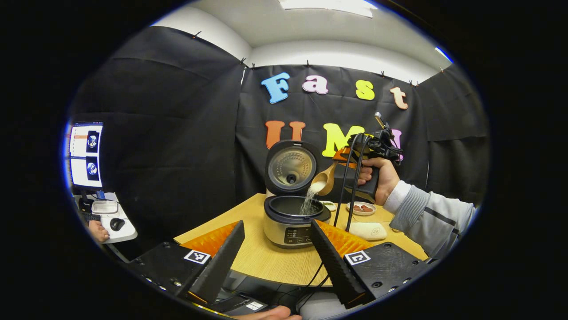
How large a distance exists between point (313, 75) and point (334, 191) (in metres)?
1.115

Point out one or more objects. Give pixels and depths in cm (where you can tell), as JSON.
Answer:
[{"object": "wooden spoon", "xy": [325, 177]}, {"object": "rice cooker", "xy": [290, 222], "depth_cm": 36.4}, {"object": "monitor", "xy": [84, 155]}]

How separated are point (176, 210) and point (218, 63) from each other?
1275 mm

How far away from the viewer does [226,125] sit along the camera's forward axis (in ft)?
3.262

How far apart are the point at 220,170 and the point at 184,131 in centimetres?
41.7

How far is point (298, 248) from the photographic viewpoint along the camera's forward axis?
0.384 m

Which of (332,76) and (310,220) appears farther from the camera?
(332,76)

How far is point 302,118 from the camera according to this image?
1.029 meters

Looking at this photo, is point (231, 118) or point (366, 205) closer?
point (366, 205)

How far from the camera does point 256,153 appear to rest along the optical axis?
1.063m

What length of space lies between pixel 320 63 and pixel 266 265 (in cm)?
162.4

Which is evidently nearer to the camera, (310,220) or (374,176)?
(374,176)

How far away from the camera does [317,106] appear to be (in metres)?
1.014

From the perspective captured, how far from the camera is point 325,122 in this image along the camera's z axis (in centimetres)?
100.2

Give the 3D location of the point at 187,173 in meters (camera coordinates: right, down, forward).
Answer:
(-0.605, 0.084, 0.747)

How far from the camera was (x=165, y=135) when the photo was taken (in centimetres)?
59.2

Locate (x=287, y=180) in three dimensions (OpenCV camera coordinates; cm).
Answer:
(1.8, 8.7, 58.3)

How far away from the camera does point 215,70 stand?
0.787m
